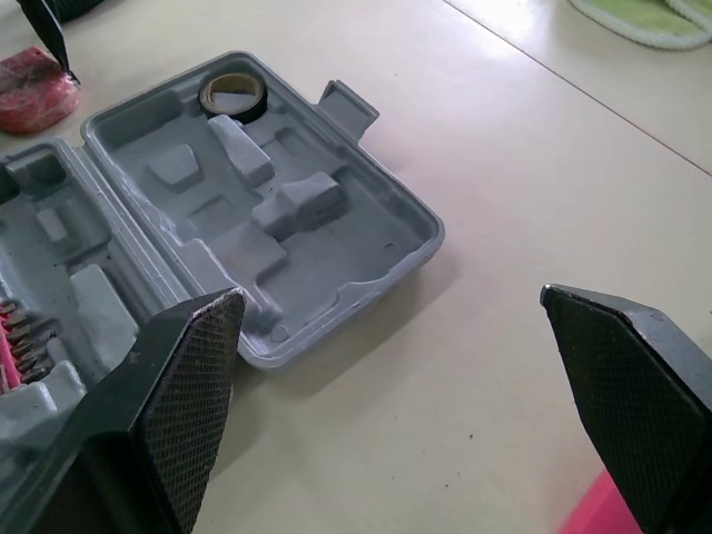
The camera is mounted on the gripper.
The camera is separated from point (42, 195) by 25 cm.
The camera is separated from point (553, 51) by 33 cm.
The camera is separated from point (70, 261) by 22 cm.
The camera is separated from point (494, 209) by 25 cm.
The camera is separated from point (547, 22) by 36 cm.
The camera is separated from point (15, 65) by 29 cm.
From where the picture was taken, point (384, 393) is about 20 cm away.
